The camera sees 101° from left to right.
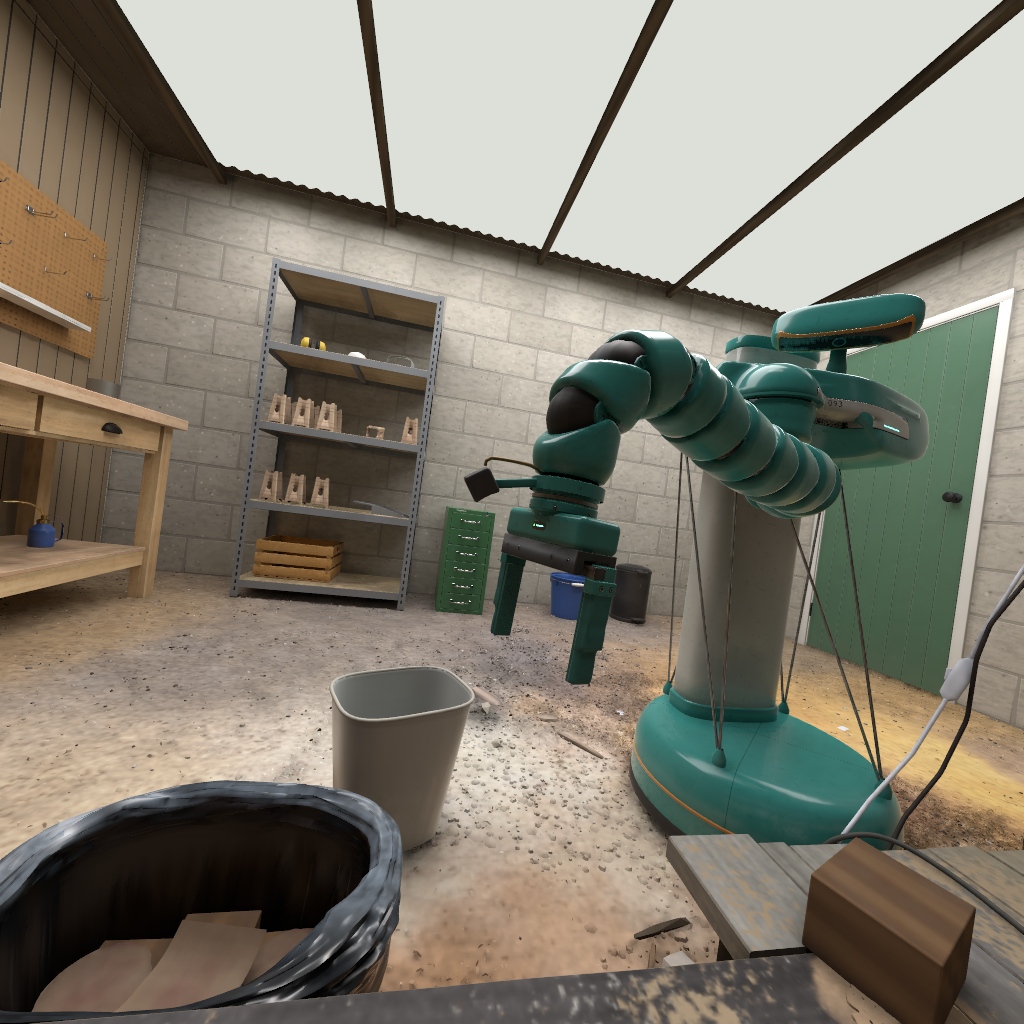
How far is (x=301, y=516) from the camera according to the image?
2717 millimetres

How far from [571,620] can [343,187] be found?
2989mm

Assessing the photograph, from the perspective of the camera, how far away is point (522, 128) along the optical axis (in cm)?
197.2

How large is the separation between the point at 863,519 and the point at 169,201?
4.628m

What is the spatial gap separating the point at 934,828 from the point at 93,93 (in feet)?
14.275

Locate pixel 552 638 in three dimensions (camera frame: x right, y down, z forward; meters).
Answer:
(0.217, 0.679, 2.270)

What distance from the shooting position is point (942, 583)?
2194mm

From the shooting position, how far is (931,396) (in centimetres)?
235.4

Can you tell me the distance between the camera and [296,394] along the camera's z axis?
8.813 ft

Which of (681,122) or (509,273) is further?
(509,273)

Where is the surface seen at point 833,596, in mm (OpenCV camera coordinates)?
(2094, 550, 2756)

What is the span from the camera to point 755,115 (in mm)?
1767

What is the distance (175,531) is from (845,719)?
3.578m

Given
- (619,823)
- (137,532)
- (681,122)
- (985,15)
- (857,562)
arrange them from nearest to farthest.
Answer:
(619,823) < (985,15) < (681,122) < (137,532) < (857,562)

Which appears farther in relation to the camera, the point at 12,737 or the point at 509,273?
the point at 509,273

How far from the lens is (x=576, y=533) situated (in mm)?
340

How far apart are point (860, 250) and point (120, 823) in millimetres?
3724

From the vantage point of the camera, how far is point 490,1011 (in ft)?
1.142

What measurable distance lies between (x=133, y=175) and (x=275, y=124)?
3.207 ft

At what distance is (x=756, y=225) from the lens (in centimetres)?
231.5

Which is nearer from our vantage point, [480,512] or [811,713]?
[811,713]

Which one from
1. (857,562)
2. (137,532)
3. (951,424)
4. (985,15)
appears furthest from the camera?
(857,562)

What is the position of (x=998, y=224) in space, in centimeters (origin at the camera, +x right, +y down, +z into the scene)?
(240.7, -142.3, 209.4)
